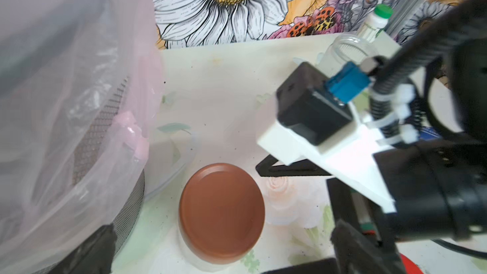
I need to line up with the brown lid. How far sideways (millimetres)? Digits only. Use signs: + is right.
-5
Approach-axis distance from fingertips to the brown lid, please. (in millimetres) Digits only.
83
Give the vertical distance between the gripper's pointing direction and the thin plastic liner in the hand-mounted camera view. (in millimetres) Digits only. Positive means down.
-79
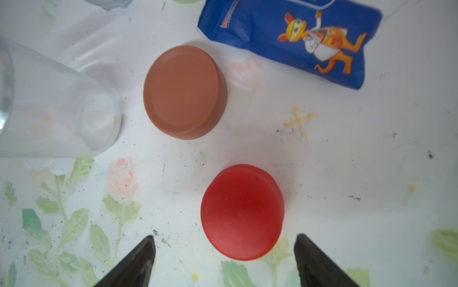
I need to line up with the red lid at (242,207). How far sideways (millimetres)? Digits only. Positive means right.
+13
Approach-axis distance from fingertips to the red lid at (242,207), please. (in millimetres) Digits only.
29
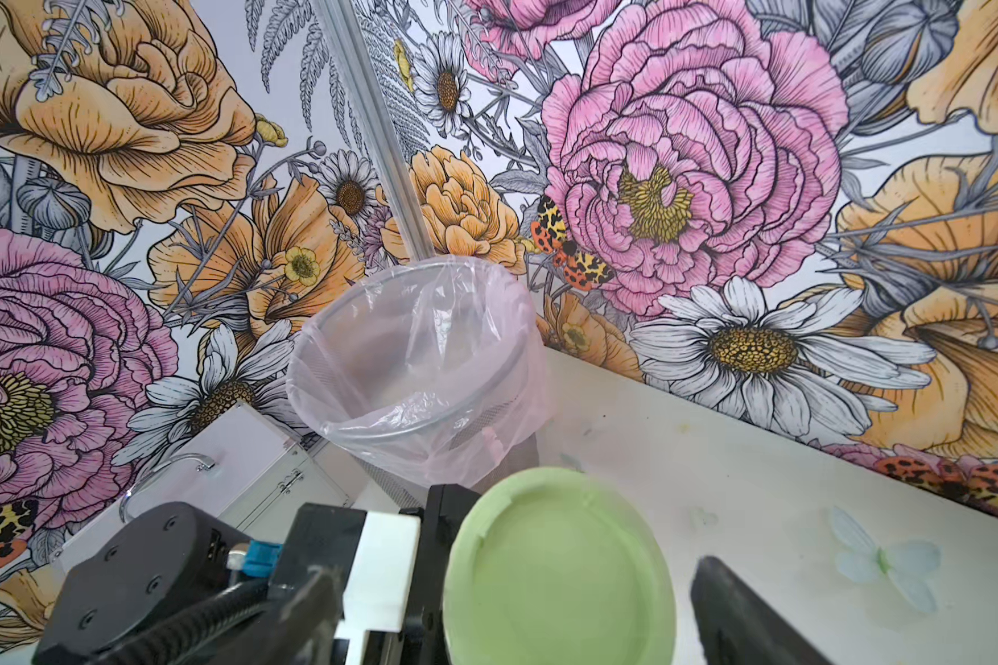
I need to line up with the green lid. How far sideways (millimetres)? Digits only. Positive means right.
+14
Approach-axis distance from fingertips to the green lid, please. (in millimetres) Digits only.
22
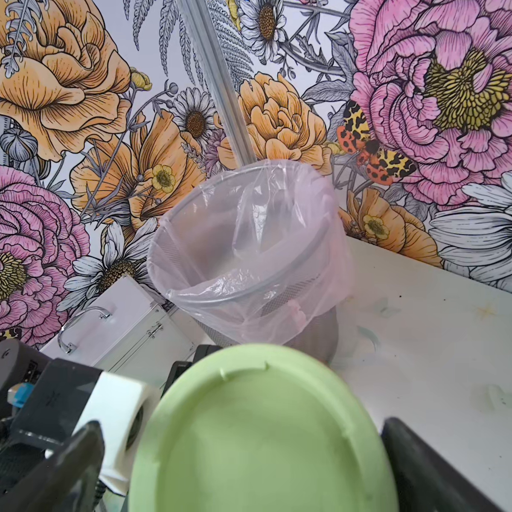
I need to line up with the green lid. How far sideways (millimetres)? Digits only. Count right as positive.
+6
